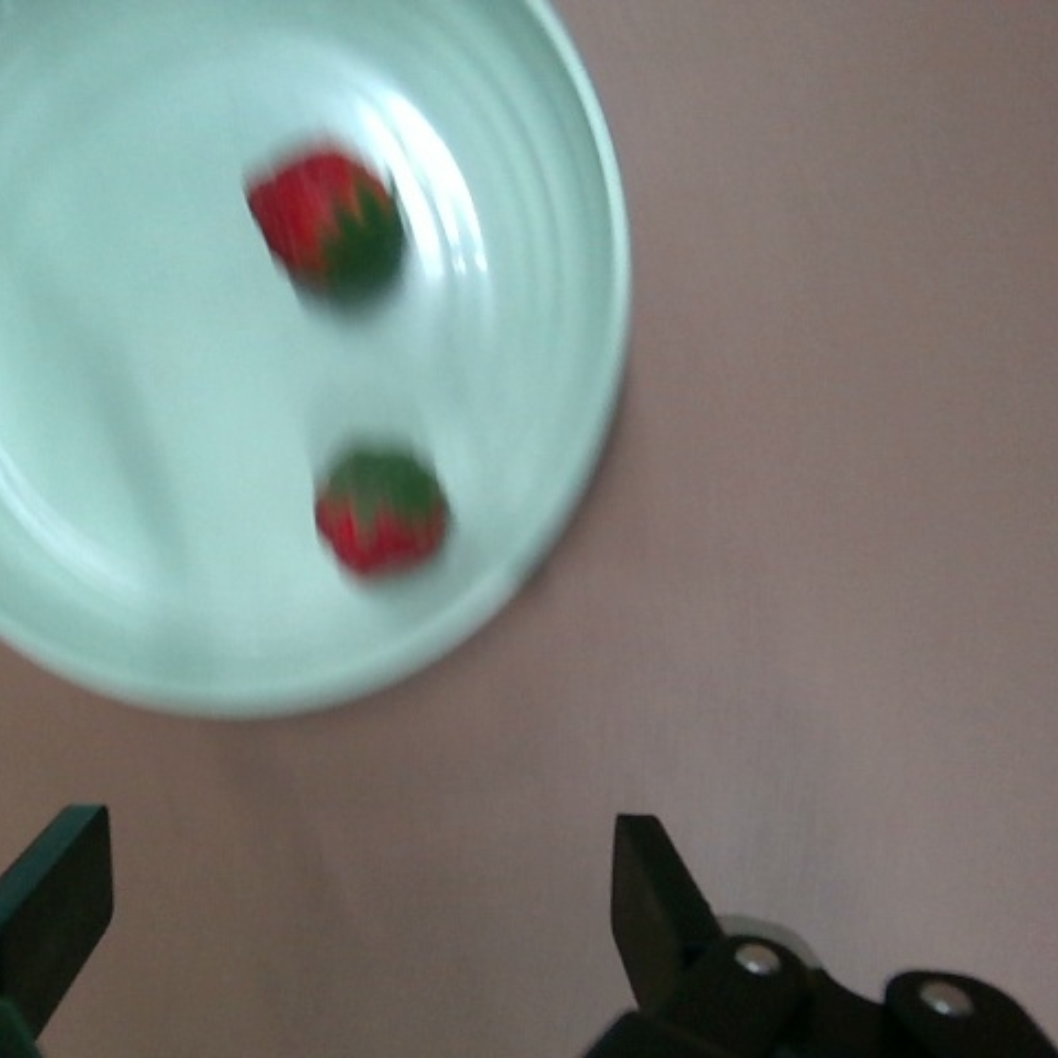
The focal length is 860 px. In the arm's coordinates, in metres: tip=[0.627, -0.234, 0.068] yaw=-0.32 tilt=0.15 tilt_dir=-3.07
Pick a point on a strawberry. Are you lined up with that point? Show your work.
Strawberry: at (382, 512)
Where the gripper would land: (413, 730)
Error right in the image ≈ -0.003 m
Error up in the image ≈ 0.063 m
Image right, in the arm's axes = (cos(yaw), sin(yaw)) = (cos(-0.32), sin(-0.32)) = (0.949, -0.315)
Image up, in the arm's axes = (-sin(yaw), cos(yaw)) = (0.315, 0.949)
Move = error right · image right + error up · image up = -0.003 · (0.949, -0.315) + 0.063 · (0.315, 0.949) = (0.017, 0.061) m
Target = tip + move = (0.627, -0.234) + (0.017, 0.061) = (0.644, -0.173) m
Distance to move = √(0.017² + 0.061²) = 0.063 m
Lined up (within 0.02 m)? 0.063 ≥ 0.02, so no
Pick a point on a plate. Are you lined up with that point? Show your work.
Plate: at (98, 406)
Where the gripper would land: (413, 730)
Error right in the image ≈ -0.082 m
Error up in the image ≈ 0.089 m
Image right, in the arm's axes = (cos(yaw), sin(yaw)) = (cos(-0.32), sin(-0.32)) = (0.949, -0.315)
Image up, in the arm's axes = (-sin(yaw), cos(yaw)) = (0.315, 0.949)
Move = error right · image right + error up · image up = -0.082 · (0.949, -0.315) + 0.089 · (0.315, 0.949) = (-0.050, 0.110) m
Target = tip + move = (0.627, -0.234) + (-0.050, 0.110) = (0.577, -0.124) m
Distance to move = √((-0.050)² + 0.110²) = 0.121 m
Lined up (within 0.02 m)? 0.121 ≥ 0.02, so no
